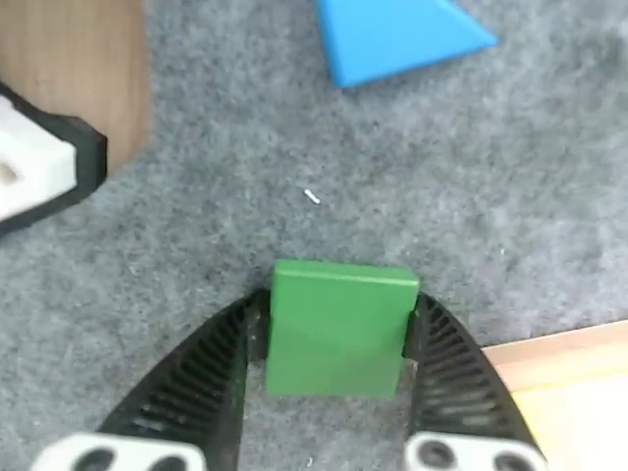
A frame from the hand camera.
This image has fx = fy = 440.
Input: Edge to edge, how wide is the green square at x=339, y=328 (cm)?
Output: It measures about 3.6 cm.
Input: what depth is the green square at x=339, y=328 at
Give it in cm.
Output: About 11.5 cm from the camera.
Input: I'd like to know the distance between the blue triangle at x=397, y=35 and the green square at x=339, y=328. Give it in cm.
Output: About 7.1 cm.
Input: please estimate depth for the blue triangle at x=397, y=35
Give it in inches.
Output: 3.8 in from the camera.
